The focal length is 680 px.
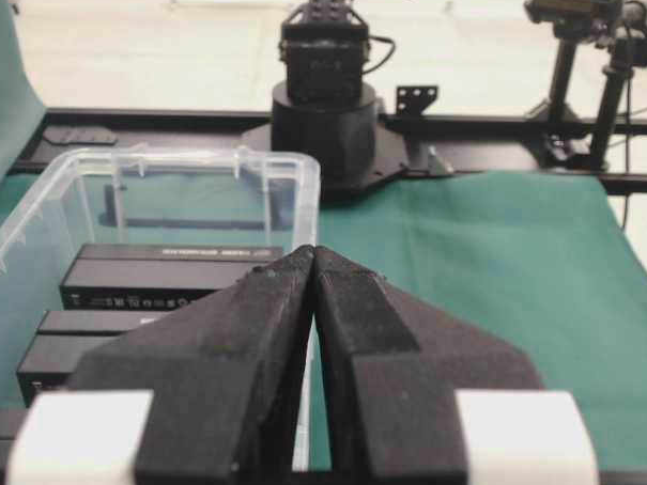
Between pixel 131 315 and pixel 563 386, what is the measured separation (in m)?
0.31

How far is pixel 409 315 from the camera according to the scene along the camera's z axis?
0.11 meters

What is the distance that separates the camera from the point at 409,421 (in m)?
0.08

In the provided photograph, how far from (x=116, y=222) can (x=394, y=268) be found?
9.88 inches

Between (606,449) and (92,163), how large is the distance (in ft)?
1.34

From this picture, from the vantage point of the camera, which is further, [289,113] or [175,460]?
[289,113]

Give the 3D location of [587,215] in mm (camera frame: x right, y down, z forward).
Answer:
(277, -29, 720)

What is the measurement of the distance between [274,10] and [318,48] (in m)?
3.12

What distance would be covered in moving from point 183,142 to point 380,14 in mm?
2902

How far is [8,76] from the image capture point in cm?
82.5

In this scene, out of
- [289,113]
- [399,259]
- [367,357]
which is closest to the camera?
[367,357]

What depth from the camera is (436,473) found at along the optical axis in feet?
0.23

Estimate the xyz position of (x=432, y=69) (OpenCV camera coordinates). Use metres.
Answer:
(0.459, -0.727, 2.874)

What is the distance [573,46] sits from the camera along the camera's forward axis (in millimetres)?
801

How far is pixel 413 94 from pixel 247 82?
6.366ft

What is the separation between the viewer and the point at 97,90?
2.63 metres

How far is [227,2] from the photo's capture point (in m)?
3.72

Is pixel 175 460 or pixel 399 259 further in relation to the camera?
pixel 399 259

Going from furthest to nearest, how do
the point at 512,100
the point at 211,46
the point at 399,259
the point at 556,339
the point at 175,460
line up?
the point at 211,46
the point at 512,100
the point at 399,259
the point at 556,339
the point at 175,460

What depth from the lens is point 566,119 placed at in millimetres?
901

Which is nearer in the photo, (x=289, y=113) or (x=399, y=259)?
(x=399, y=259)

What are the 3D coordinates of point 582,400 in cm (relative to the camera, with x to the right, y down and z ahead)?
(18.4, 11.2, 48.9)

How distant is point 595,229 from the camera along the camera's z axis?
702 millimetres
